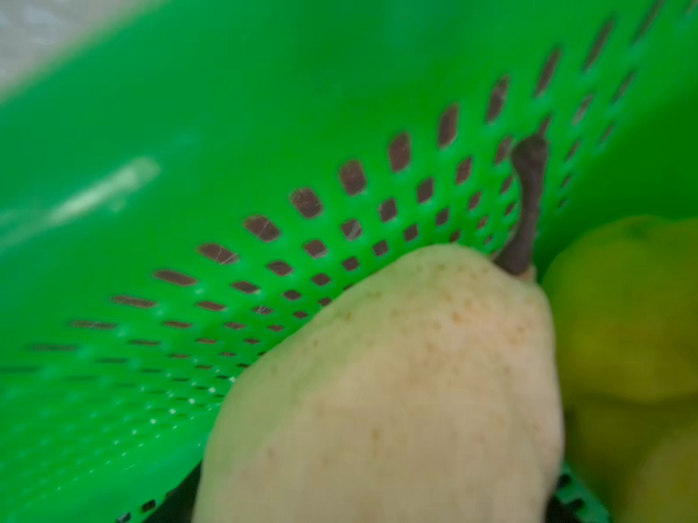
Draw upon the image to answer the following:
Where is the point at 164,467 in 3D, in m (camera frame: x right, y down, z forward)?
(-0.070, 0.074, 0.115)

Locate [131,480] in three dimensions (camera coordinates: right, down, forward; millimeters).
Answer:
(-83, 78, 114)

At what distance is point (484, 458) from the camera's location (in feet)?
0.18

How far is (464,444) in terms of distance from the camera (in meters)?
0.05

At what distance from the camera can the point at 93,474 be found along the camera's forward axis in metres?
0.11

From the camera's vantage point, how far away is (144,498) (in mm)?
115

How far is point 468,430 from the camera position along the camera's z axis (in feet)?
0.18

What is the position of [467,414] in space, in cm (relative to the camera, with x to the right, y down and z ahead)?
(2.3, 2.7, 5.5)

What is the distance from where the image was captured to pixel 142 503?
115 mm

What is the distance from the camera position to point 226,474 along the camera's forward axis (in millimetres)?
58

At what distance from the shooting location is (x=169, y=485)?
11.4cm

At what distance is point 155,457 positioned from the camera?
0.370ft
